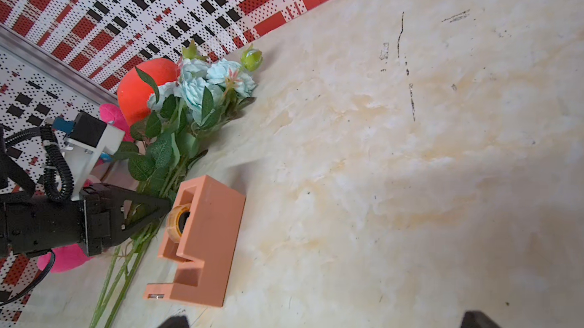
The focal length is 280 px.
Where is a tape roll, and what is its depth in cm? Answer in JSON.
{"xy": [180, 212], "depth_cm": 28.1}
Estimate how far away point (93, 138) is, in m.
0.33
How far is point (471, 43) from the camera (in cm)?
25.5
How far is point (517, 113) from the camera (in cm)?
20.7
